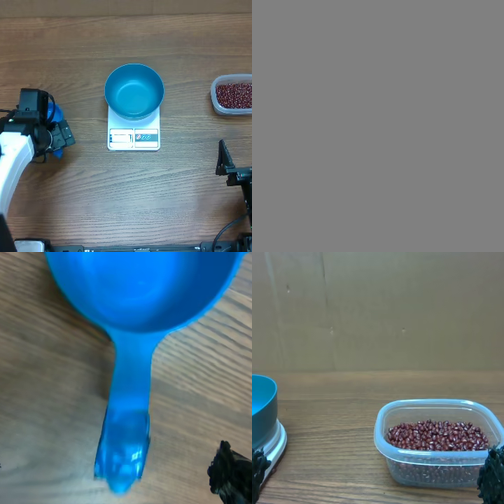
Q: How deep is the small blue scoop @ 134,335 relative to the fingertips, in the gripper's pointing direction (m)? Just the number.
A: 0.031
Q: In the gripper frame, what is the left/right and up/down move toward the small blue scoop @ 134,335 (m)?
A: right by 0.012, up by 0.044
